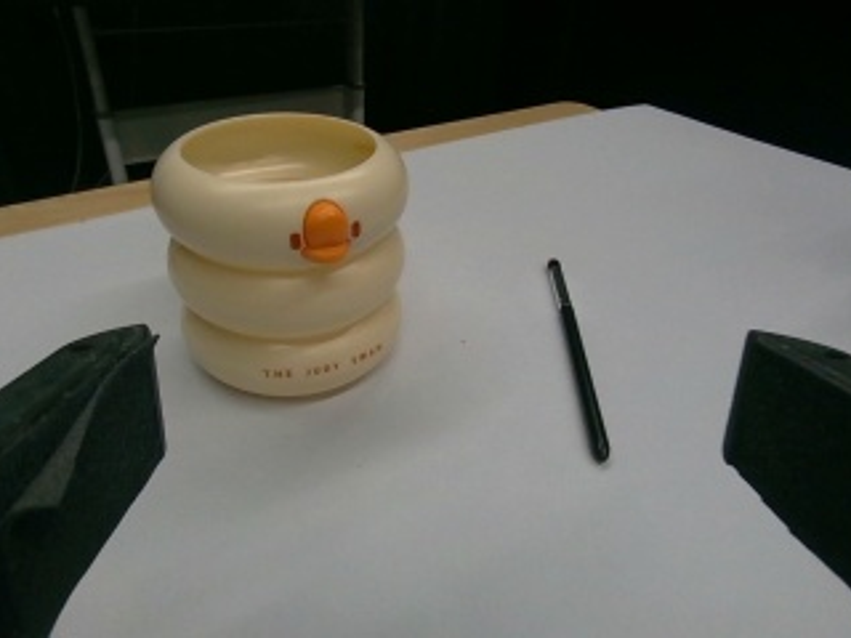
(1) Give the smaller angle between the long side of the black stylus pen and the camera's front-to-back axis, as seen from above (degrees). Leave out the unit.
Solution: 1
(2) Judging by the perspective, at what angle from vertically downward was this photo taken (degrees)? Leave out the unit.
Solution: 54
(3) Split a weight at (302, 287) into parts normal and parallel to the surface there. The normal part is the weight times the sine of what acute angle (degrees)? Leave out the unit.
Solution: 15
